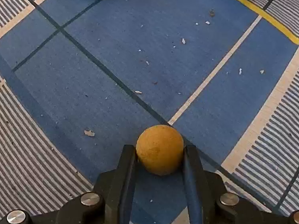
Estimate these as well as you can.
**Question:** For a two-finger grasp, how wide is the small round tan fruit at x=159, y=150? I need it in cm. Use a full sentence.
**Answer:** The breadth of the small round tan fruit at x=159, y=150 is about 2.3 centimetres.

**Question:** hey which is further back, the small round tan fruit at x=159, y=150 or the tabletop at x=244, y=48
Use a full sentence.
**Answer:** From the camera's viewpoint, the farther of the small round tan fruit at x=159, y=150 and the tabletop at x=244, y=48 is the tabletop.

